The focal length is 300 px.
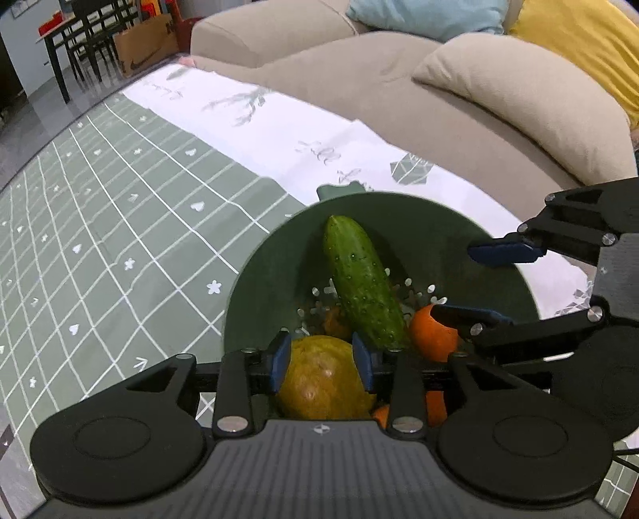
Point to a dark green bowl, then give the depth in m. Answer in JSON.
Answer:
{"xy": [276, 264], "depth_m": 0.195}

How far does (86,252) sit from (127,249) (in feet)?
0.231

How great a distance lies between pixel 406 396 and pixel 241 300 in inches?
4.70

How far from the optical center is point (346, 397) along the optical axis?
156 millimetres

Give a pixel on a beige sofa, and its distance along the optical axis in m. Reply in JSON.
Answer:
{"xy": [399, 100], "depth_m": 0.398}

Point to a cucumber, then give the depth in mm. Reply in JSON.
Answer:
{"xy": [360, 284], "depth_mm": 189}

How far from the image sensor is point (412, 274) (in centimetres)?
24.4

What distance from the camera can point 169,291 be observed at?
249 millimetres

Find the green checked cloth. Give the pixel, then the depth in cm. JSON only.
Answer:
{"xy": [120, 240], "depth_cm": 28.0}

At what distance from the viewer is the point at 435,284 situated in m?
0.236

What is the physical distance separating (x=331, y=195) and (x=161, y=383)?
156 mm

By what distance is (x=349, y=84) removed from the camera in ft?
1.410

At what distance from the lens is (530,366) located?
0.093 metres

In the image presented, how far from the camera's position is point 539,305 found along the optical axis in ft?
0.786

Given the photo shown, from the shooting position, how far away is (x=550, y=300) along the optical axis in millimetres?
242

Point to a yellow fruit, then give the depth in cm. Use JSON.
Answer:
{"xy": [324, 379], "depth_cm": 15.9}

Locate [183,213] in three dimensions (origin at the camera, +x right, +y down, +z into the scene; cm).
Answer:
(-14.8, -5.7, 29.4)

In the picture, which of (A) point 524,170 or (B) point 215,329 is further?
(A) point 524,170

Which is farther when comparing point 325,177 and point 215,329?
point 325,177

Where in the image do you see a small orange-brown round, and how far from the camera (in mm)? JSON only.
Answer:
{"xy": [334, 324], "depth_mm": 212}

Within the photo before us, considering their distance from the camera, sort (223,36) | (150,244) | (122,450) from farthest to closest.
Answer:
(223,36) > (150,244) > (122,450)

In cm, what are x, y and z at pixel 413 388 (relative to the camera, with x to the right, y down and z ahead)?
(2.6, 3.5, 7.7)

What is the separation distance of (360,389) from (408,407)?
0.098 metres
